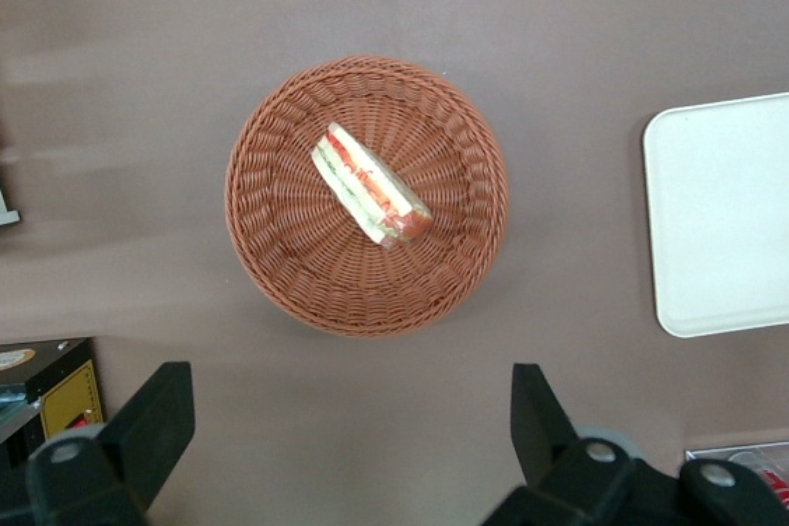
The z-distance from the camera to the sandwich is 51.0 centimetres.
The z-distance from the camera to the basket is 58.7 centimetres.
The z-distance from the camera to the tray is 61.4 centimetres.
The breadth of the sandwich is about 5.6 centimetres.
